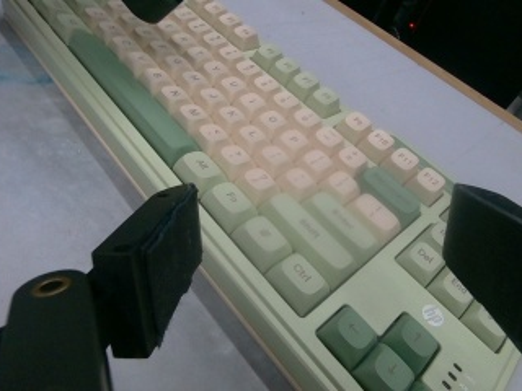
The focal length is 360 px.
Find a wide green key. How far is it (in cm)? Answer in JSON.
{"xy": [172, 142], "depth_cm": 17.3}
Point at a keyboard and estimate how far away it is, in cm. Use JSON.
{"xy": [209, 114], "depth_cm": 20.3}
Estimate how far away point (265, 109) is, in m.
0.214
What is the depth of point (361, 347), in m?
0.130
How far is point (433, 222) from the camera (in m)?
0.193
